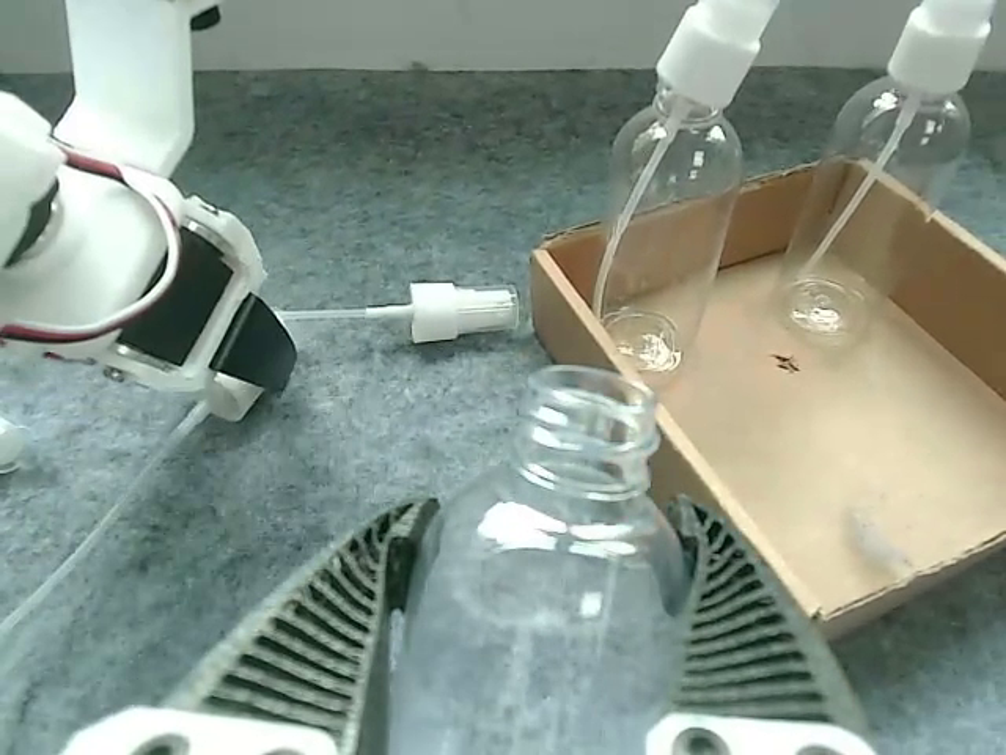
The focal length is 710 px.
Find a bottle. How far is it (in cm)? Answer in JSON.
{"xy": [550, 589], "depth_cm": 9.8}
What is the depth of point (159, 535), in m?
0.23
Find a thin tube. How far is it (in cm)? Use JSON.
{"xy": [682, 106], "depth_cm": 19.9}
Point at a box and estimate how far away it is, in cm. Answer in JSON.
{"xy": [857, 464], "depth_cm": 24.8}
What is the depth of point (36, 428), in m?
0.25
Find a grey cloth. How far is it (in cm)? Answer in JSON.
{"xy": [371, 184], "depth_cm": 35.2}
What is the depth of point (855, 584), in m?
0.22
